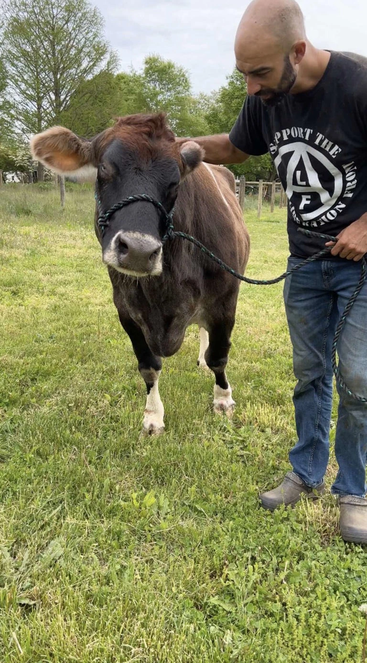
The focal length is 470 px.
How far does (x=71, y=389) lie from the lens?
13.2ft

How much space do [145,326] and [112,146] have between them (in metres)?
1.21

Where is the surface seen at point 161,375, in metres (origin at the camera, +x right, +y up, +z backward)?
(-0.21, -0.41, -4.44)

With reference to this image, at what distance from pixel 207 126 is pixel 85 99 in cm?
1770

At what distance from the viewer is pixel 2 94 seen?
23.1 metres

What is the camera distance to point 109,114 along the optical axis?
955 inches

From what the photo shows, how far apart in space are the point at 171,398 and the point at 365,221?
7.61 ft

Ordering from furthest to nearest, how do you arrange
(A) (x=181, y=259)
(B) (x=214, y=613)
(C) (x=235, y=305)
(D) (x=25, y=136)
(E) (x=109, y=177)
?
1. (D) (x=25, y=136)
2. (C) (x=235, y=305)
3. (A) (x=181, y=259)
4. (E) (x=109, y=177)
5. (B) (x=214, y=613)

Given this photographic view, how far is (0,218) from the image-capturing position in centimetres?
1216

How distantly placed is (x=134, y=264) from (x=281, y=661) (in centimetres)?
173

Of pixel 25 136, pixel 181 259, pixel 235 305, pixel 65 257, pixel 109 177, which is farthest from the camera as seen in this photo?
pixel 25 136

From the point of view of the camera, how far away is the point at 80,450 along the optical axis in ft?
10.4

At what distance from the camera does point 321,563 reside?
2289mm

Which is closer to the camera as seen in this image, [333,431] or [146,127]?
[146,127]

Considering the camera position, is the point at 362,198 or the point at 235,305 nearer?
the point at 362,198

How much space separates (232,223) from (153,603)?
259 centimetres

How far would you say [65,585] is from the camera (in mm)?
2045

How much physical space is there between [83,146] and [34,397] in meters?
2.10

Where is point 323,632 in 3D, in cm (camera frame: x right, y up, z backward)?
(57, -123, -192)

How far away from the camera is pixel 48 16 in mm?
22891

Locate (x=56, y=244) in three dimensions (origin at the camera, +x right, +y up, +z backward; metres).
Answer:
(-2.76, 1.89, -10.23)

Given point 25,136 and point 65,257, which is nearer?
point 65,257

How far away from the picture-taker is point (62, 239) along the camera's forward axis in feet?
35.3
